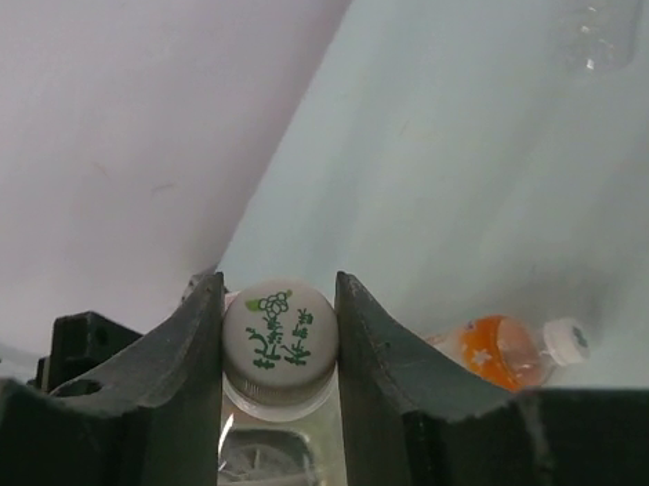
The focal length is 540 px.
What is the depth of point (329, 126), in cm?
73.8
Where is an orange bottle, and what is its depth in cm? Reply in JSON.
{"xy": [517, 356], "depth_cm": 37.6}
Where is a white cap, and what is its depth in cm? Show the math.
Position in the image: (565, 336)
Endpoints: (560, 320), (571, 364)
Span in the image = √((571 − 560)² + (364 − 320)²) = 45 px
Actual span ≈ 2.9 cm
Depth = focal length × actual span / span in the image = 540 × 2.9 / 45 = 34.8 cm
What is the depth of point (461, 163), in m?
0.53
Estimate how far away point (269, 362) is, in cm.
12.2
